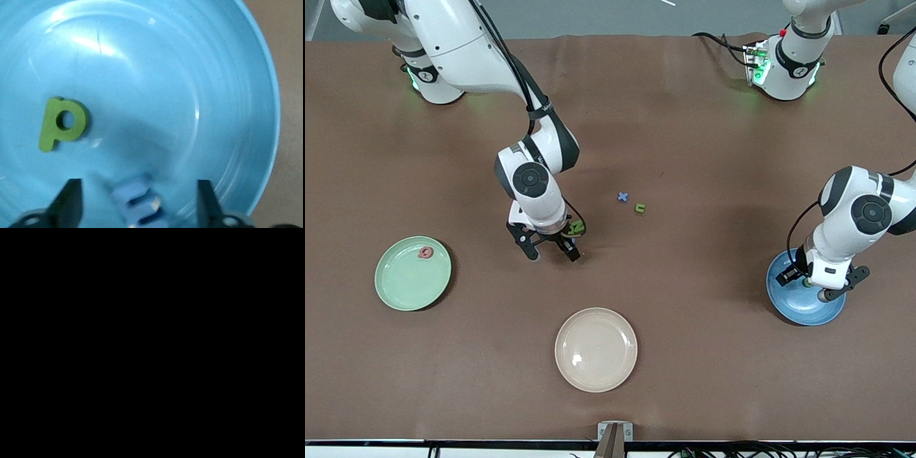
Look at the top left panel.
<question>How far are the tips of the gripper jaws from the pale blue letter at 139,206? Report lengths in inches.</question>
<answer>0.3 inches.</answer>
